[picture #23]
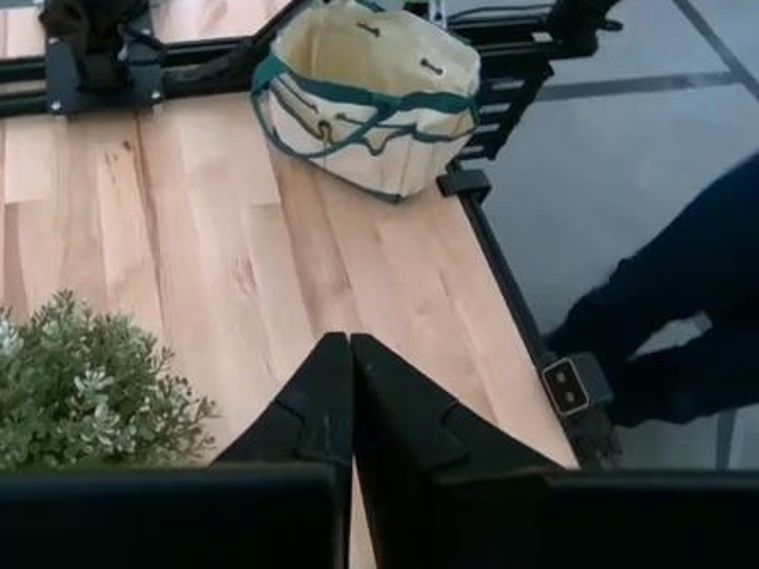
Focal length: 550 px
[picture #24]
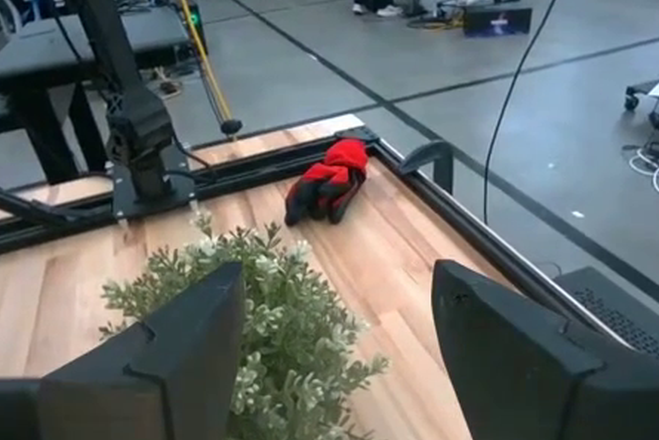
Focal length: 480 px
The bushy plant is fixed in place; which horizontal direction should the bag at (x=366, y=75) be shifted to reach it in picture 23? left
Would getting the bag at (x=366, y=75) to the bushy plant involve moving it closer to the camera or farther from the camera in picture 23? closer
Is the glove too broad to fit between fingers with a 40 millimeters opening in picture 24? yes
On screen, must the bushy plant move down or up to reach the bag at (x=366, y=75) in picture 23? up
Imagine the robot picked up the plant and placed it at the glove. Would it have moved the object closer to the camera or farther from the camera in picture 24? farther
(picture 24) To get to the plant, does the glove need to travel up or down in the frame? down
